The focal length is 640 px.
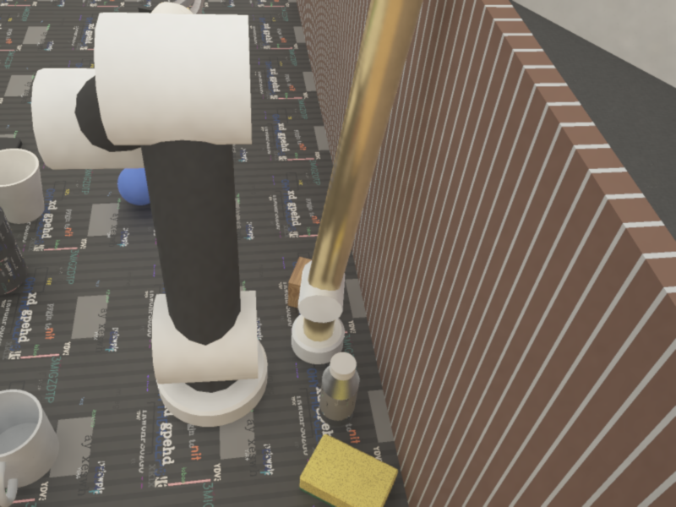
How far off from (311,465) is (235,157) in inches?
23.77

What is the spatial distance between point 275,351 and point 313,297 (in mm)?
147

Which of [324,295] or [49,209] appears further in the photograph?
[49,209]

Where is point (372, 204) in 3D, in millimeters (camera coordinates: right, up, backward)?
(45, 65, -840)

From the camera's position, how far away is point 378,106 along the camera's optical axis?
0.571 metres

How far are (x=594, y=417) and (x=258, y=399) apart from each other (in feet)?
1.754

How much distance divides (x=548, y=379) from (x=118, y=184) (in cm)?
80.4

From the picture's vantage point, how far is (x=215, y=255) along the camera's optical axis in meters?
0.626

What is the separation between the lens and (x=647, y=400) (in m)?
0.289

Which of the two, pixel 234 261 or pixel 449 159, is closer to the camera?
pixel 449 159

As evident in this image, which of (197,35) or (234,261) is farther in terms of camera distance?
(234,261)

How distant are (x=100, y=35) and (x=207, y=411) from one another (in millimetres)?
453

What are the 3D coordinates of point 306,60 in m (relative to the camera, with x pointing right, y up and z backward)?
(-0.069, 0.419, -1.381)

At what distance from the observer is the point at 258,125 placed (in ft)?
3.971

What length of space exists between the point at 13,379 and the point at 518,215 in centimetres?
68.8

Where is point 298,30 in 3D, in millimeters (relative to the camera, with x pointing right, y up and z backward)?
(-90, 513, -1466)

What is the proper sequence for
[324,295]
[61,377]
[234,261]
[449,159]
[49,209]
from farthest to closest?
[49,209]
[61,377]
[324,295]
[234,261]
[449,159]

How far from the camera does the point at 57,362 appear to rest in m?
0.831

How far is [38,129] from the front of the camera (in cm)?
63.9

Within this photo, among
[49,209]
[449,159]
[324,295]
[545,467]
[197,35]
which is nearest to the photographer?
[545,467]

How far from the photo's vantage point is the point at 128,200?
101.1 centimetres

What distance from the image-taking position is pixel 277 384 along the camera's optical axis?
83.4cm

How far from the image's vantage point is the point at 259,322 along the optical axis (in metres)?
0.900
